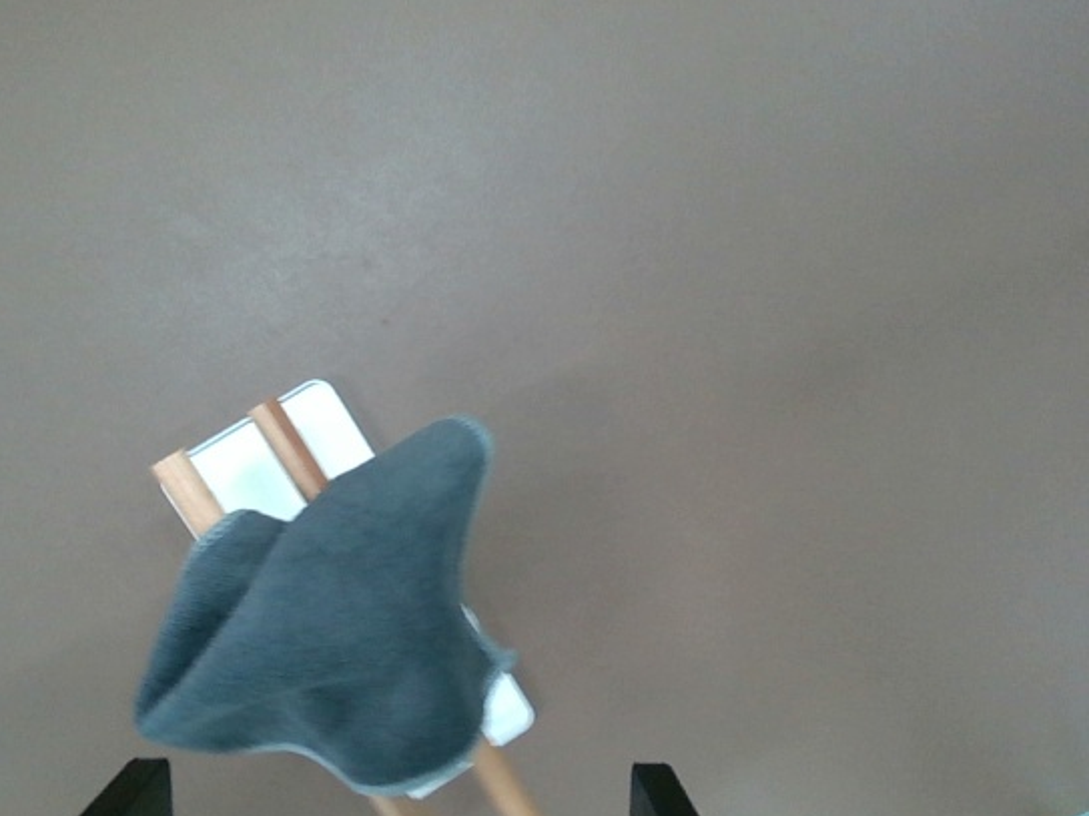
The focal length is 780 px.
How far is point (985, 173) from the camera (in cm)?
47.7
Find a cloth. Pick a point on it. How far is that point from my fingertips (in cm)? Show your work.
Where the fingertips would meet: at (404, 777), depth: about 16.4 cm
Cloth: at (319, 636), depth: about 28.8 cm
Forward = object depth - fingertip depth = 28.8 - 16.4 = 12.4 cm
Right of the fingertips: about -3.9 cm
Down from the fingertips: about -0.6 cm
Distance = sqrt(forward^2 + right^2 + down^2) = sqrt(12.4^2 + (-3.9)^2 + (-0.6)^2) = 13.0 cm
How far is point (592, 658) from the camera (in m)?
0.476
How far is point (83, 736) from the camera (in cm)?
43.2
